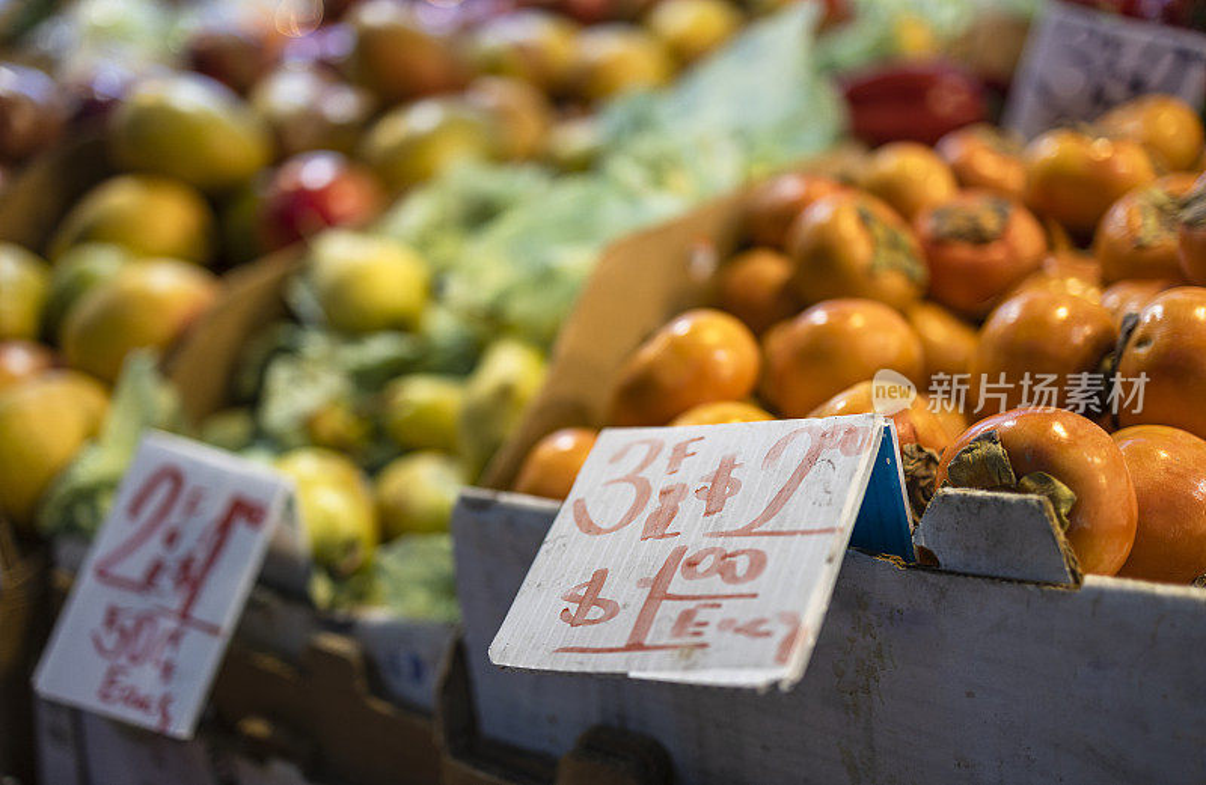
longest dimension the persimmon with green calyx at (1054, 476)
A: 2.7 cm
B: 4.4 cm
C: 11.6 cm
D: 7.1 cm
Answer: D
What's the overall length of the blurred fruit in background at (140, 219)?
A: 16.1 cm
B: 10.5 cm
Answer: B
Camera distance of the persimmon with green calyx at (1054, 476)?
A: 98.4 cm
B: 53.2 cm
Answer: B
